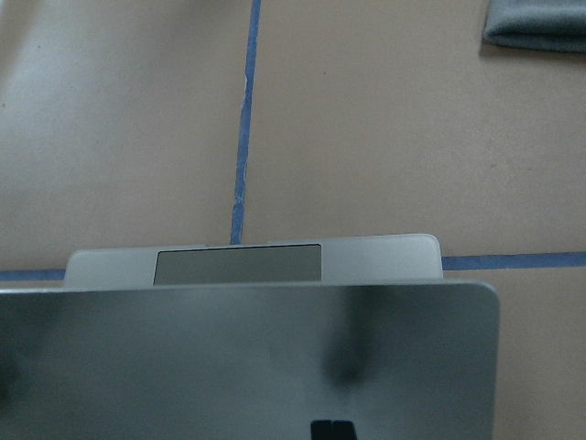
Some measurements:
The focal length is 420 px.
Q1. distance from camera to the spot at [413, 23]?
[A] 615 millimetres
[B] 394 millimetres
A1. [B] 394 millimetres

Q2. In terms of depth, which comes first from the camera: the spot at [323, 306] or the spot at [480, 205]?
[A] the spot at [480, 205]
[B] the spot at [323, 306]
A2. [B] the spot at [323, 306]

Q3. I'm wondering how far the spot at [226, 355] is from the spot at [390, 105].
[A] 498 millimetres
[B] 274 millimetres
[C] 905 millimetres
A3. [B] 274 millimetres

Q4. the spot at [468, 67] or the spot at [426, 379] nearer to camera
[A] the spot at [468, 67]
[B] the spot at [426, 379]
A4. [B] the spot at [426, 379]

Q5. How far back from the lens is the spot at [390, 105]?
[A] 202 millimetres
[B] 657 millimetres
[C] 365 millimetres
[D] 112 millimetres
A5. [C] 365 millimetres

